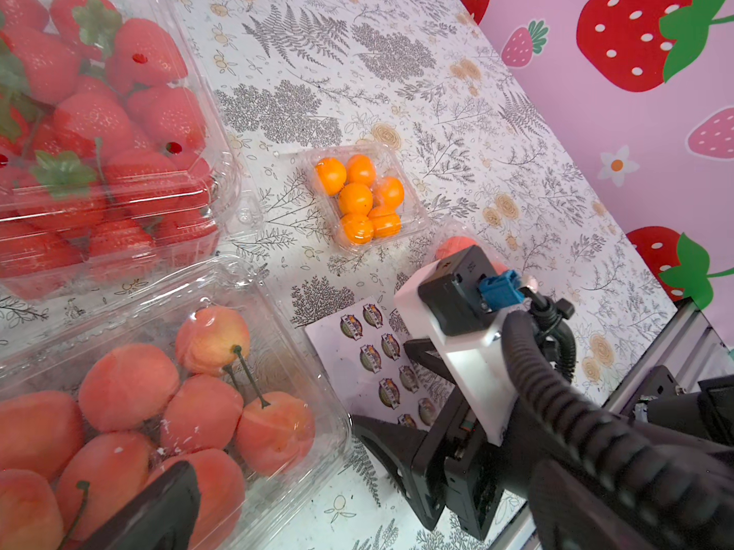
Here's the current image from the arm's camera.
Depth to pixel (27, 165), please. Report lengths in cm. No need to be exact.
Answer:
18 centimeters.
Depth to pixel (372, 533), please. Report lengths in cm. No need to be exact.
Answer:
23 centimeters.
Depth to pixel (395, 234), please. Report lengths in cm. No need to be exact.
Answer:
32 centimeters.
